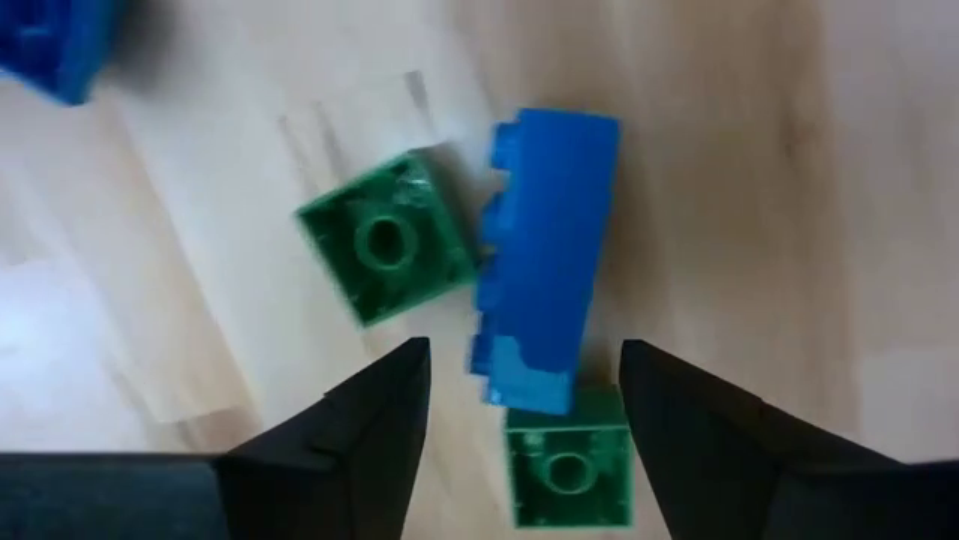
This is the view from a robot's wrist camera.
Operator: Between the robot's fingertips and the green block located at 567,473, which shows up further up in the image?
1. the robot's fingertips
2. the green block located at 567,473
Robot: 1
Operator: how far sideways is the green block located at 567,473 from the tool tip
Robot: 1.3 centimeters to the right
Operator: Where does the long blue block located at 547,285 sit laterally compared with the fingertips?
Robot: 0.4 centimeters to the right
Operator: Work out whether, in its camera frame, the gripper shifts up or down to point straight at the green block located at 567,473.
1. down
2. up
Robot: 1
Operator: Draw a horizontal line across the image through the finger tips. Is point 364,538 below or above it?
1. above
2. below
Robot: 2
